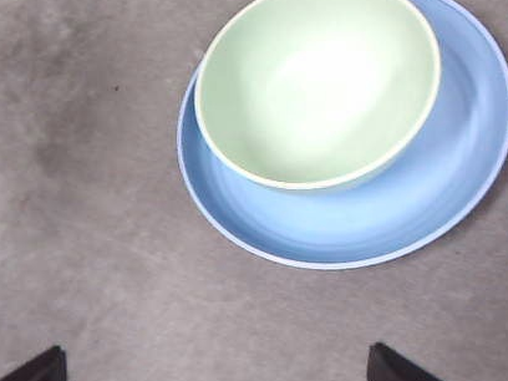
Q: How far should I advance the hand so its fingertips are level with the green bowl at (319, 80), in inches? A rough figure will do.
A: 11 inches.
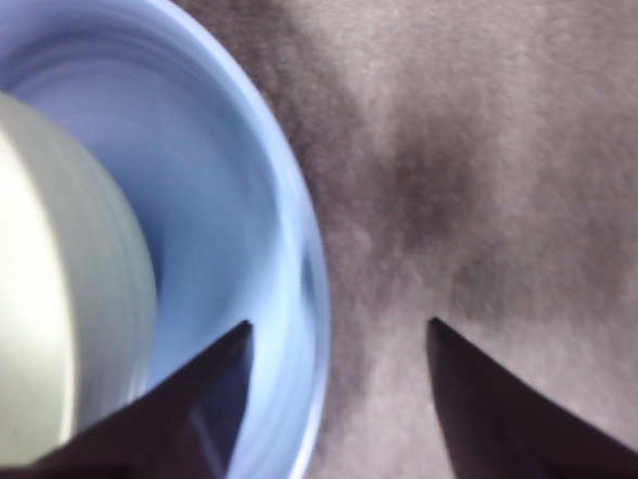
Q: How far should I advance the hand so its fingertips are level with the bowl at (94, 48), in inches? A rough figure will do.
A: 3 inches.
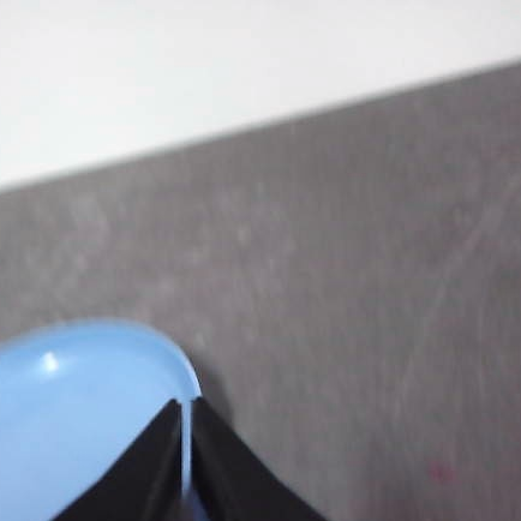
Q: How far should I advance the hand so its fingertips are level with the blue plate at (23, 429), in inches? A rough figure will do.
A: 7 inches.
